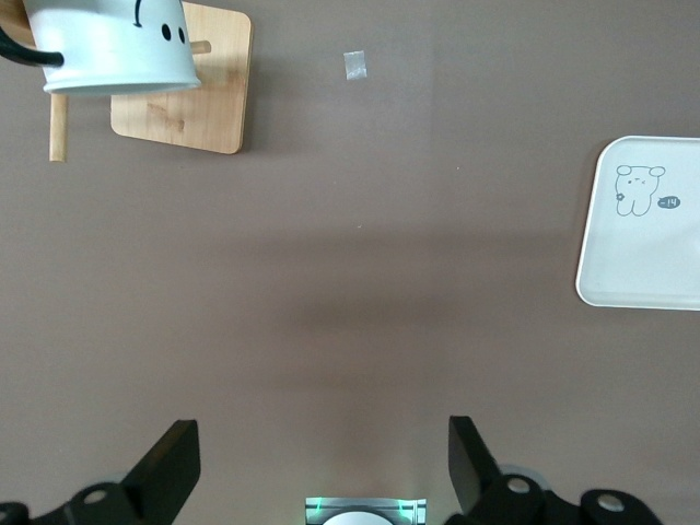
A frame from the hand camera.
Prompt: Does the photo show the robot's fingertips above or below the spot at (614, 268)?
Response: below

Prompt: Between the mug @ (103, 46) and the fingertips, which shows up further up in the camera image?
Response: the mug @ (103, 46)

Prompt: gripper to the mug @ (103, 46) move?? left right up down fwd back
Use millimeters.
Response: left: 133 / up: 181 / forward: 91

